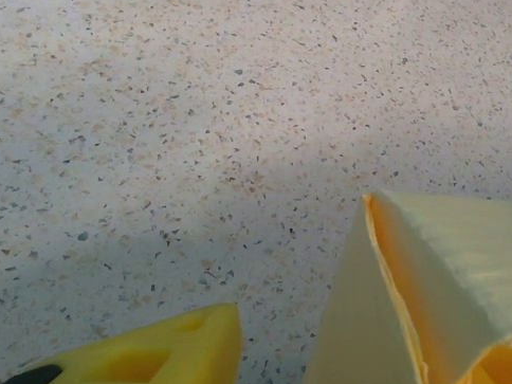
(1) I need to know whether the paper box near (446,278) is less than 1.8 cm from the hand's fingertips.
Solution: No
